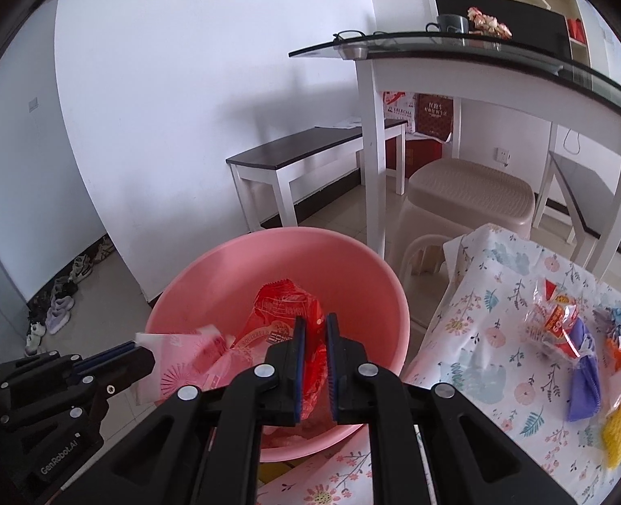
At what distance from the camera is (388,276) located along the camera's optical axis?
0.194 m

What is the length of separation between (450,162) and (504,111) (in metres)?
1.112

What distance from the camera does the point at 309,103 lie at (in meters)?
1.071

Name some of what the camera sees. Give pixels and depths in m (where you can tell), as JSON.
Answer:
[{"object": "purple wrapper", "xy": [583, 371]}, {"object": "clear red-printed packet", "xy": [557, 315]}, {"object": "beige stool", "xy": [467, 193], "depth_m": 0.396}, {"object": "floral tablecloth", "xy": [496, 355], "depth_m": 0.153}, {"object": "red snack bag", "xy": [285, 311], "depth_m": 0.142}]

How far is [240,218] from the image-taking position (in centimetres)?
103.3

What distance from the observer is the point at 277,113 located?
0.968 meters

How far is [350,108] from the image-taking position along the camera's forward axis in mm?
1279

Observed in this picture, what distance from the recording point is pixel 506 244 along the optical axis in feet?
0.794

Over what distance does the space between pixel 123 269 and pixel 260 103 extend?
1.229 m

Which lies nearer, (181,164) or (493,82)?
(493,82)

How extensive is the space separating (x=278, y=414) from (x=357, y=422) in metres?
0.025

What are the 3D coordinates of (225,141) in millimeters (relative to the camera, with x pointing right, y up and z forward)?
(-326, 425, 853)

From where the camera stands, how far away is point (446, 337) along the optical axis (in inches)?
6.85

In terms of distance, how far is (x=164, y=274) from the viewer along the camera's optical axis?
847 mm

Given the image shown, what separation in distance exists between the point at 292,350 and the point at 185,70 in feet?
3.106

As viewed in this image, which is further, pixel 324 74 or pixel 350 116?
pixel 350 116

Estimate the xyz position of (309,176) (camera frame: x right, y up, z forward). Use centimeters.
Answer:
(-0.8, 39.8, 127.9)

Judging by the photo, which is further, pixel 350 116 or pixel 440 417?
pixel 350 116
